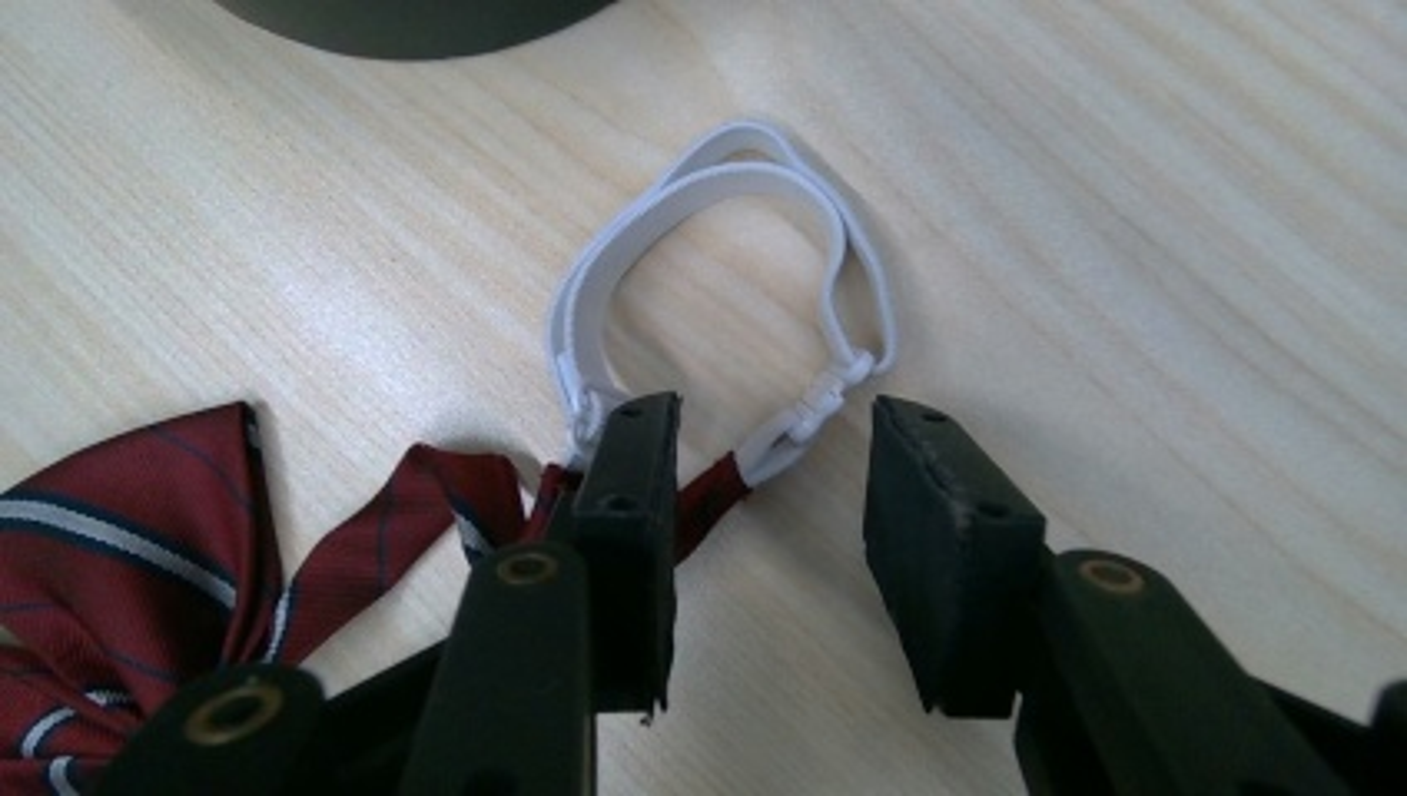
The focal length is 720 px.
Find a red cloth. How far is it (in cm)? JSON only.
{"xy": [147, 598], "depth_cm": 12.4}
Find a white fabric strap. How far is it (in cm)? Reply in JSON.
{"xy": [711, 177], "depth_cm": 12.0}
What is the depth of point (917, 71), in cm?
12.0
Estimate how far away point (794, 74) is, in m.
0.122
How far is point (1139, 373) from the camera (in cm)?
11.8
